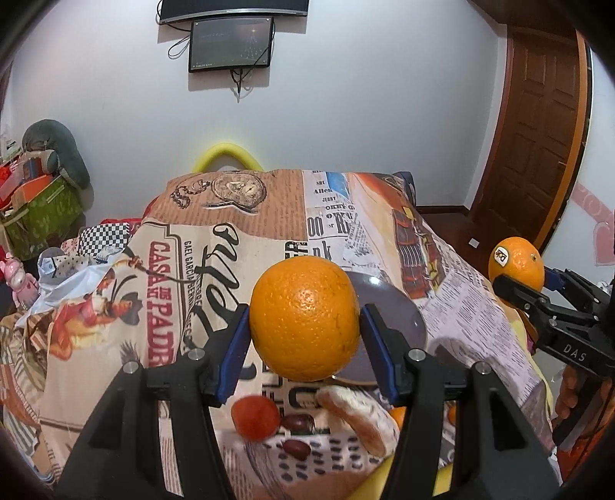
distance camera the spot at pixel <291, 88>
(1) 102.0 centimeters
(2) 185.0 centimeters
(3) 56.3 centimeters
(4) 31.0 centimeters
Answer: 1
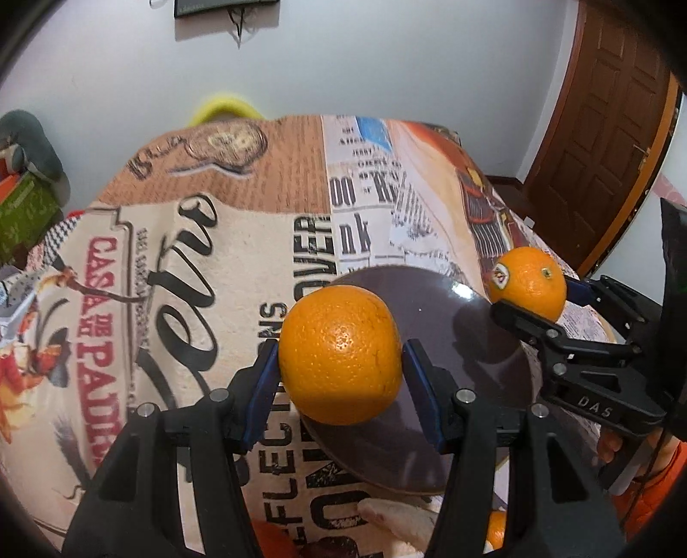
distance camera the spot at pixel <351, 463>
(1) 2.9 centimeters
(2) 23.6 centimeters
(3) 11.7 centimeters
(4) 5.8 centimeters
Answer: 3
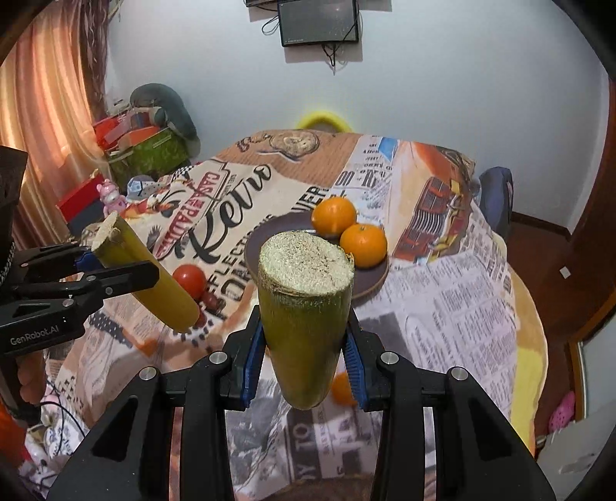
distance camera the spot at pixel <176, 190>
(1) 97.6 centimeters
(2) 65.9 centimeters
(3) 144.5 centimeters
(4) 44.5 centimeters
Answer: 4
